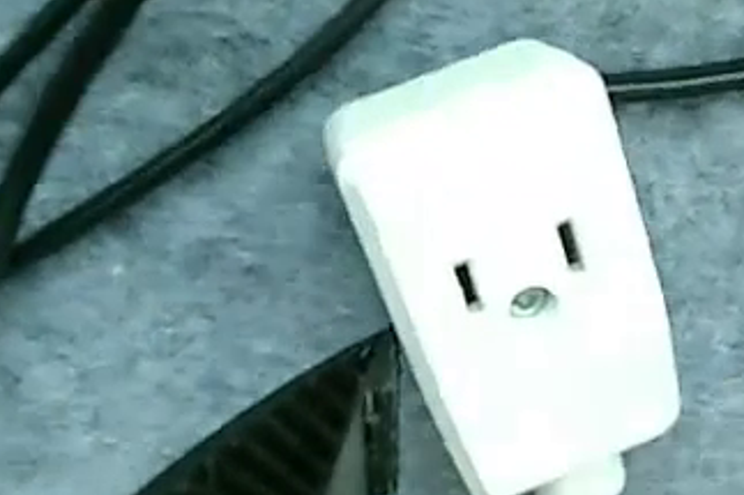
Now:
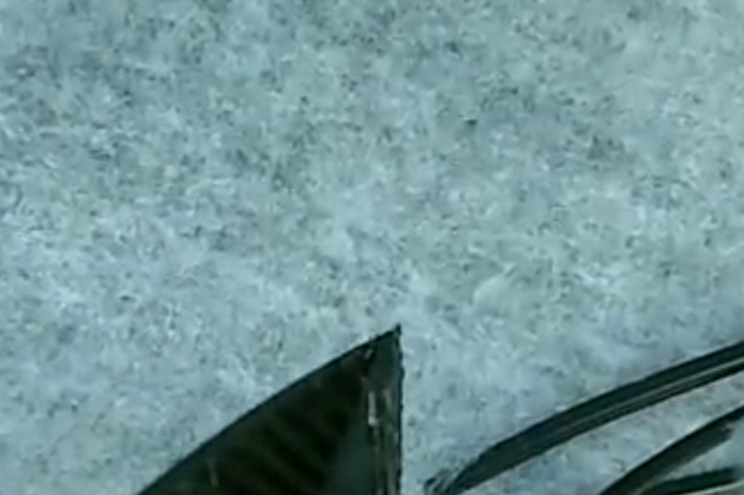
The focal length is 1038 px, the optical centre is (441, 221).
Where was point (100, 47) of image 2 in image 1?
out of view
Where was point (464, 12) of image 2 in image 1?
out of view
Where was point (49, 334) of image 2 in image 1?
out of view
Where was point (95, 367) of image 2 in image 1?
out of view
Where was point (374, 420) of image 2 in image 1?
on the gripper
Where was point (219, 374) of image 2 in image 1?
out of view
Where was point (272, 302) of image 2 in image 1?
out of view
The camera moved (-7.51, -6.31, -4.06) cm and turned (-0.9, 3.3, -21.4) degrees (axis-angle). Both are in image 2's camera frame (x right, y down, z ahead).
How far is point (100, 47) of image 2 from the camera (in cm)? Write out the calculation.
Same point in image 1: out of view, so can't triangulate
Depth ≈ 14.8 cm
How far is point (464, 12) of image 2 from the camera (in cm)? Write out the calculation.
Same point in image 1: out of view, so can't triangulate
Depth ≈ 15.0 cm
